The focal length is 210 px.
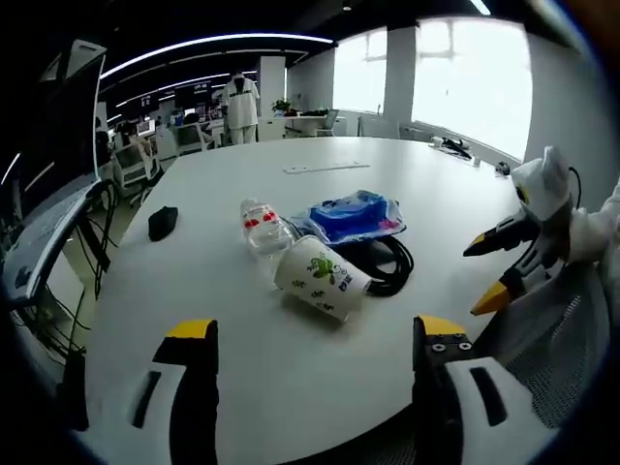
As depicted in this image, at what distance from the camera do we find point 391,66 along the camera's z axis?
2.40 metres

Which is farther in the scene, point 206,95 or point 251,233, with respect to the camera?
point 206,95

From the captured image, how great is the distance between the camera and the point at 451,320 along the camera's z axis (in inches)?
7.57

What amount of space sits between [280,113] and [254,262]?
3644mm

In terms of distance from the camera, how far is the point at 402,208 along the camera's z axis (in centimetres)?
42.0

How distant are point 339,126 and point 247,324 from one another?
3813mm

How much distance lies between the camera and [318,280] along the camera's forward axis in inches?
7.30

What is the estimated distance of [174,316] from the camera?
187mm

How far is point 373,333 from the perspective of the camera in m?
0.19

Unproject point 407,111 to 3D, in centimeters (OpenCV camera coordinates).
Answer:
(140.7, -182.7, 252.9)

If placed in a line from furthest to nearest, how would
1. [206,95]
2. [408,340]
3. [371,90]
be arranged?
[371,90] → [206,95] → [408,340]

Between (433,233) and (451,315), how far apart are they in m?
0.18

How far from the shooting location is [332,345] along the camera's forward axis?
180mm

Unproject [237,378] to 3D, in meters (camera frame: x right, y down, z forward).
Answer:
(-0.072, 0.137, 0.143)

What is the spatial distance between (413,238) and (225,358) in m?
0.33

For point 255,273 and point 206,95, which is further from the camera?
point 206,95

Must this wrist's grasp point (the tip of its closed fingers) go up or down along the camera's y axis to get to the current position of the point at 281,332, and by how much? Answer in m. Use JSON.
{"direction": "down", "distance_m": 0.055}

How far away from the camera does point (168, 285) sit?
0.22 metres

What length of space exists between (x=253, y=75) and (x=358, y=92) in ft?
10.71

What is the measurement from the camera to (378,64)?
2.68 metres

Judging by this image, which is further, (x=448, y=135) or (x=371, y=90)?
(x=371, y=90)

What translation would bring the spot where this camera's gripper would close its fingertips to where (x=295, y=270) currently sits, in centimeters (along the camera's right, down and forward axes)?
(-1.7, -1.2, 6.9)

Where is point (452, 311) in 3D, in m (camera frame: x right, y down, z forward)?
(0.175, 0.103, 0.202)

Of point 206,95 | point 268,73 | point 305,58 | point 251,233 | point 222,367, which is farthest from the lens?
point 305,58

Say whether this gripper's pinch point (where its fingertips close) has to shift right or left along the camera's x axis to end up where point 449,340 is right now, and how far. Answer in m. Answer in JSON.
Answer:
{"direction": "right", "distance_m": 0.065}

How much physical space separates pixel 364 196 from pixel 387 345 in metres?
0.31

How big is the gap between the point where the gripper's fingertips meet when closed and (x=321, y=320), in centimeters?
9.2
